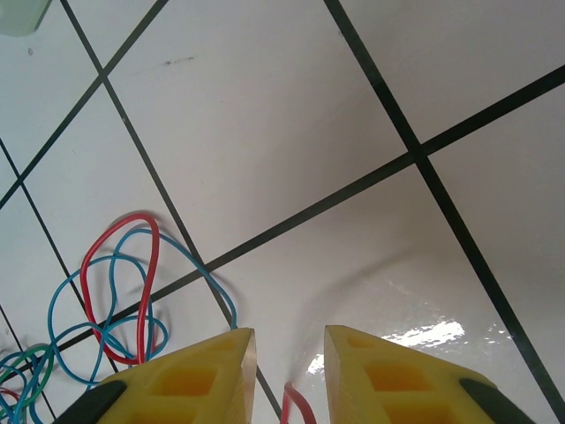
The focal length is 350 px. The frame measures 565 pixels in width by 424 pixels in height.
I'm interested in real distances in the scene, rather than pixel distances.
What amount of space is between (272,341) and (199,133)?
0.090 meters

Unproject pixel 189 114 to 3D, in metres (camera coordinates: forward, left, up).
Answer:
(0.140, 0.037, 0.041)

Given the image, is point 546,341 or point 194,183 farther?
point 194,183

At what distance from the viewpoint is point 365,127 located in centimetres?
11.0

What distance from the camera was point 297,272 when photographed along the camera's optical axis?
0.434ft

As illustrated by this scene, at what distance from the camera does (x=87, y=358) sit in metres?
0.214

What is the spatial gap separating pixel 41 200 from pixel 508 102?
9.02 inches

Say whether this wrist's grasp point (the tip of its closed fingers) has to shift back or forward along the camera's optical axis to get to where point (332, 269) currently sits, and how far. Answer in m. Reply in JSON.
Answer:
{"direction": "forward", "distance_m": 0.032}

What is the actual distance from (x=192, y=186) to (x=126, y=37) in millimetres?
70

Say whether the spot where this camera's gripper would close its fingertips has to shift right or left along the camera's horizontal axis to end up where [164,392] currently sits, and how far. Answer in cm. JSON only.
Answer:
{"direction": "left", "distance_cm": 2.5}

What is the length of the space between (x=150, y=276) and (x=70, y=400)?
0.526 feet

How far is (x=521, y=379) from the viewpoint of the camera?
104mm

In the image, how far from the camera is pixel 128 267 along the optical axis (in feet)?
0.582

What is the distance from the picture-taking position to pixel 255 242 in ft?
0.454

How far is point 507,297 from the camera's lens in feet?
0.333

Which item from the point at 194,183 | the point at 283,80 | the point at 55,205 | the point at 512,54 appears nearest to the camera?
the point at 512,54

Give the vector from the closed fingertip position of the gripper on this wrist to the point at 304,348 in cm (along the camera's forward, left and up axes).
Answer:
(4.5, -0.7, -1.8)

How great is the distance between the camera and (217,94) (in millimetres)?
132

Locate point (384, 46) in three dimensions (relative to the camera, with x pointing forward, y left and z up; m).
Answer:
(0.103, -0.030, 0.050)

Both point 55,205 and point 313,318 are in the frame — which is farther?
point 55,205

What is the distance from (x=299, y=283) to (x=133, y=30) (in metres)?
0.124

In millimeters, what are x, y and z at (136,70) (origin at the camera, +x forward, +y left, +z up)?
(148, 62, 62)

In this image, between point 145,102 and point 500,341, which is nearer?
point 500,341

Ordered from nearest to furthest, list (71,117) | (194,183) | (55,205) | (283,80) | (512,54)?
(512,54) → (283,80) → (194,183) → (71,117) → (55,205)

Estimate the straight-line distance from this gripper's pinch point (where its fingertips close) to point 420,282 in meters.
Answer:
0.048

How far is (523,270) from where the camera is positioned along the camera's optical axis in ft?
0.322

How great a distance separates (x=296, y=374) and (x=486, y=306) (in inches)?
3.04
